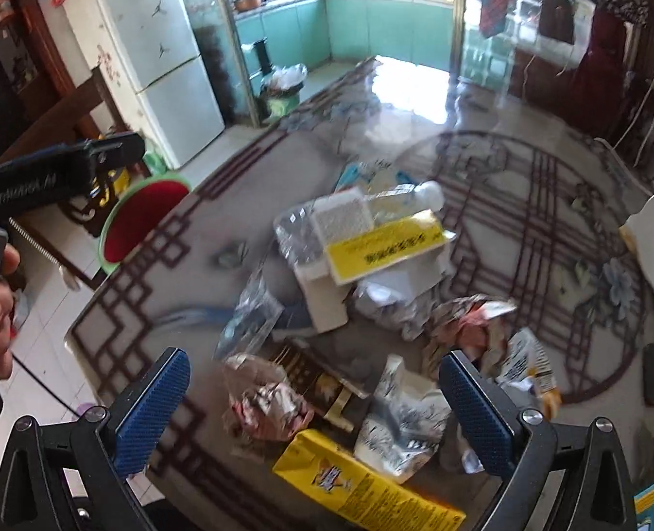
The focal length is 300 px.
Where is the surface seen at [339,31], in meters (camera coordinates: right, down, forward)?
(0.154, -2.217, 2.207)

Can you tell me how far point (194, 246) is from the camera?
13.52 inches

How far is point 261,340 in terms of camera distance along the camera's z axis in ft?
0.894

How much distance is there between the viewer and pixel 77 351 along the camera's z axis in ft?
0.877

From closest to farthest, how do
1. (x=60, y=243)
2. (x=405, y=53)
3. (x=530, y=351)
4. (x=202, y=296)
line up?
(x=530, y=351), (x=202, y=296), (x=60, y=243), (x=405, y=53)

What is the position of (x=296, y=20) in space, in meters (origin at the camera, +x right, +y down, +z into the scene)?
(-0.215, -2.024, 1.845)

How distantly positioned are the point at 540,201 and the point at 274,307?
38.5 centimetres

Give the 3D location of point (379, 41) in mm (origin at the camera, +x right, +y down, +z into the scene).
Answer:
(510, -2024, 2128)

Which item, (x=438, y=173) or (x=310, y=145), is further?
(x=310, y=145)

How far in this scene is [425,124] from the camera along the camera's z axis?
1.475ft

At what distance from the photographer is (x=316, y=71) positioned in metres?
2.358

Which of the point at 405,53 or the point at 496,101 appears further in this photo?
the point at 405,53

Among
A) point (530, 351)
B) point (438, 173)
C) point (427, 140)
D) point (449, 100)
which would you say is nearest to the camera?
point (530, 351)

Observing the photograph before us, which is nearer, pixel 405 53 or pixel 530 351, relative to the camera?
pixel 530 351

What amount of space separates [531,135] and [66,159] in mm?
640

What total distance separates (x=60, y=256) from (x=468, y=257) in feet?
2.921

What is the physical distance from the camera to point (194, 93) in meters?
1.489

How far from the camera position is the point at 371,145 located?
1.386 feet

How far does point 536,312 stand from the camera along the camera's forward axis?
0.851 feet

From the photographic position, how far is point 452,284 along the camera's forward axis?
288 millimetres

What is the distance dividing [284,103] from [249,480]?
1.956 m

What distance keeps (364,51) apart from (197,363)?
9.754 feet

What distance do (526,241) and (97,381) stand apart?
0.534 m
